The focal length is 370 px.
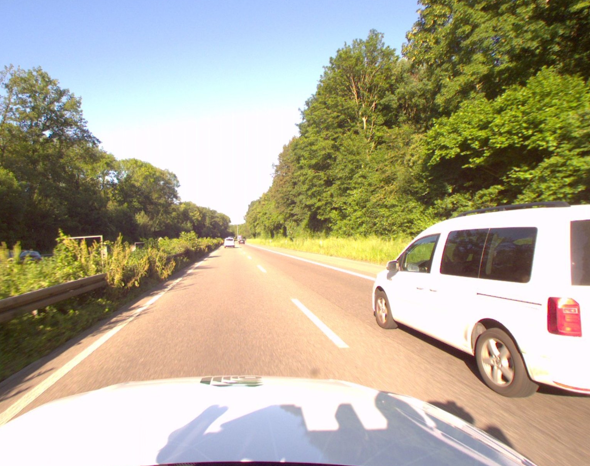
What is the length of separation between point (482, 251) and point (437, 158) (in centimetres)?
1593

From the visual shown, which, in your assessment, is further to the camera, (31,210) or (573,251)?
(31,210)

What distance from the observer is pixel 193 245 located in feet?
92.5

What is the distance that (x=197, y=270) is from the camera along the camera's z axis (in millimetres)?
18906

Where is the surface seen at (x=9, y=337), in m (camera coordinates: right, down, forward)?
(-3.93, 1.43, 4.50)

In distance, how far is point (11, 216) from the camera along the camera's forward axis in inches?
1164

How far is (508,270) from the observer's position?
3.99 metres

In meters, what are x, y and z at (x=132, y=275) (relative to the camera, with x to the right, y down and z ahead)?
(-4.55, 1.17, 9.71)

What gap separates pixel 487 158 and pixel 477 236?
16.2 metres

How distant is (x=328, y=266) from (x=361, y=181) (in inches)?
652

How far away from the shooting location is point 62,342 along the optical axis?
5020 millimetres

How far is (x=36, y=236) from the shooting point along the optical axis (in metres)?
32.0

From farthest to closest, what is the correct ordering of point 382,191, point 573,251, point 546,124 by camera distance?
point 382,191 > point 546,124 > point 573,251

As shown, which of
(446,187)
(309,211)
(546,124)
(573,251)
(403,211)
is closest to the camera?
(573,251)

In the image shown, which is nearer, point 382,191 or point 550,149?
point 550,149

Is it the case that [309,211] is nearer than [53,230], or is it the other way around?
[53,230]

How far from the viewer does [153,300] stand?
9199mm

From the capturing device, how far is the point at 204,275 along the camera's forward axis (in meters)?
16.2

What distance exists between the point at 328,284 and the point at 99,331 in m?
8.54

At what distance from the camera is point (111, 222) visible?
56.1 m

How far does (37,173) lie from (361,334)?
5143cm

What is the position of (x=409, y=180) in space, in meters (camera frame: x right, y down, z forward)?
(6.88, -3.25, 25.61)

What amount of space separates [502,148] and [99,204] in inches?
1887
